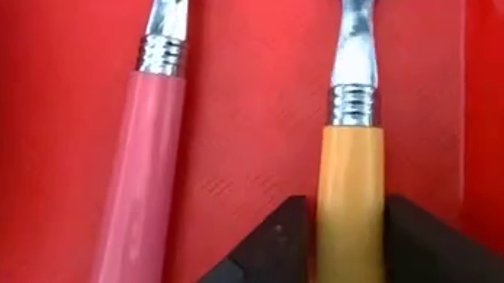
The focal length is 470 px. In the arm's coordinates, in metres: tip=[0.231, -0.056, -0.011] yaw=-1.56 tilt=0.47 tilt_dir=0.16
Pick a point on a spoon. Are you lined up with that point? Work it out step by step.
Spoon: pixel (352, 92)
Spot straight below the gripper: (345, 221)
Gap right in the image ≈ 0.001 m
Gap up in the image ≈ 0.028 m
Image right, in the arm's axes = (cos(yaw), sin(yaw)) = (cos(-1.56), sin(-1.56)) = (0.011, -1.000)
Image up, in the arm's axes = (-sin(yaw), cos(yaw)) = (1.000, 0.011)
Move = gap right × image right + gap up × image up = 0.001 × (0.011, -1.000) + 0.028 × (1.000, 0.011) = (0.028, -0.001) m
New position = tip + move = (0.231, -0.056) + (0.028, -0.001) = (0.259, -0.057) m
Distance to move = √(0.028² + (-0.001)²) = 0.028 m
Lined up (within 0.02 m)? 0.028 ≥ 0.02, so no
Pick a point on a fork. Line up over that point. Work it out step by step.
Fork: pixel (156, 92)
Spot straight below the gripper: (345, 221)
Gap right in the image ≈ -0.042 m
Gap up in the image ≈ 0.028 m
Image right, in the arm's axes = (cos(yaw), sin(yaw)) = (cos(-1.56), sin(-1.56)) = (0.011, -1.000)
Image up, in the arm's axes = (-sin(yaw), cos(yaw)) = (1.000, 0.011)
Move = gap right × image right + gap up × image up = -0.042 × (0.011, -1.000) + 0.028 × (1.000, 0.011) = (0.028, 0.042) m
New position = tip + move = (0.231, -0.056) + (0.028, 0.042) = (0.259, -0.014) m
Distance to move = √(0.028² + 0.042²) = 0.050 m
Lined up already (within 0.02 m)? 0.050 ≥ 0.02, so no
